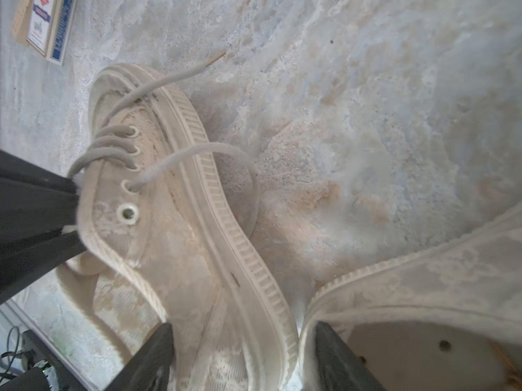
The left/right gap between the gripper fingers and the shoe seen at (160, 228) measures 4.2 centimetres to the left.
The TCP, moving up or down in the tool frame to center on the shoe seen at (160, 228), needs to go 3.0 centimetres up.
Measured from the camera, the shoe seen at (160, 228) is 10.9 centimetres away.
